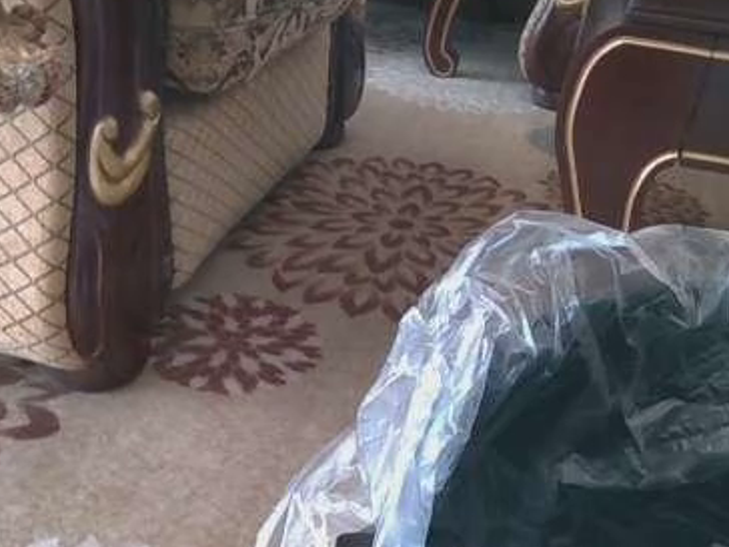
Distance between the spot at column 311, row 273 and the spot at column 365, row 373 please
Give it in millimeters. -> The distance of the spot at column 311, row 273 from the spot at column 365, row 373 is about 248 millimeters.
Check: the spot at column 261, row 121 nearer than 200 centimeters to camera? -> Yep.
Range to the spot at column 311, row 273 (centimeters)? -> The spot at column 311, row 273 appears at a camera distance of 114.7 centimeters.
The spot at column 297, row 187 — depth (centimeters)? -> The distance between the lens and the spot at column 297, row 187 is 140.2 centimeters.
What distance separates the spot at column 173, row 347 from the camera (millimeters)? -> The spot at column 173, row 347 is at a depth of 959 millimeters.
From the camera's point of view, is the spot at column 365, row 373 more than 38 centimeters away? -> Yep.
